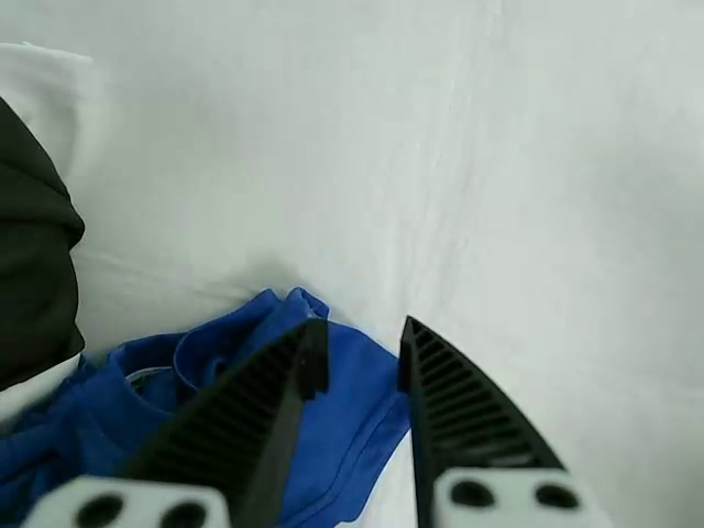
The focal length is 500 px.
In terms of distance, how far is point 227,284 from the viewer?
24.5 cm

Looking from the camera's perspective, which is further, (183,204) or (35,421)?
(183,204)

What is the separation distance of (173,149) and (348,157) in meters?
0.085

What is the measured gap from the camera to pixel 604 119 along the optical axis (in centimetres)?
22.7

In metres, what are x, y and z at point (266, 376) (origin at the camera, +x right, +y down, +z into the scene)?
(-0.019, 0.025, 0.109)

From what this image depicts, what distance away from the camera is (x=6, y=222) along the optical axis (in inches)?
7.56

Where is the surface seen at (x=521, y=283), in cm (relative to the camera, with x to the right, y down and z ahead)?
(8.0, 0.9, 23.5)

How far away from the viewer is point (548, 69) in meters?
0.226

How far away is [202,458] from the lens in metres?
0.085

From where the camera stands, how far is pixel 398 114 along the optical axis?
0.232 m

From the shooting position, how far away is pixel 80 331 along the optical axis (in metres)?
0.252

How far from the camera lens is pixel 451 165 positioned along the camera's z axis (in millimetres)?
233

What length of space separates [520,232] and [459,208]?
0.101ft

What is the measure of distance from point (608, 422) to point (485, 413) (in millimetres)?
181

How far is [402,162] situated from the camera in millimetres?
234

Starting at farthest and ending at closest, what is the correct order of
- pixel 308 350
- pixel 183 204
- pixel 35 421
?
1. pixel 183 204
2. pixel 35 421
3. pixel 308 350

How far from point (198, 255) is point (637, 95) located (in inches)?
8.56

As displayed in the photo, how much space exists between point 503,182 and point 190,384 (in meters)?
0.165

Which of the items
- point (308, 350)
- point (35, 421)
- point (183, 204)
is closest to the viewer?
point (308, 350)

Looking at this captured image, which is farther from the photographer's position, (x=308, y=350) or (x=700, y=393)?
(x=700, y=393)

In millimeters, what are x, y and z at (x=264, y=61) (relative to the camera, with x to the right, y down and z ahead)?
(-41, -95, 235)

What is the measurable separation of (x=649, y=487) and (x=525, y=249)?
13.1 centimetres

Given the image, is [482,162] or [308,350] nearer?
[308,350]
